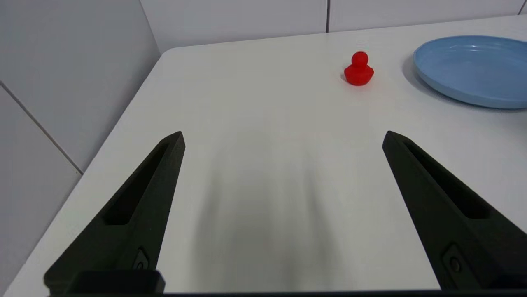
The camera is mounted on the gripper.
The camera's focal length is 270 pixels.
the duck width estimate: 3.9 centimetres.
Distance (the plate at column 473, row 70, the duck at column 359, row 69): 18.3 centimetres.
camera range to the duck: 41.2 centimetres.
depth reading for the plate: 41.6 centimetres.
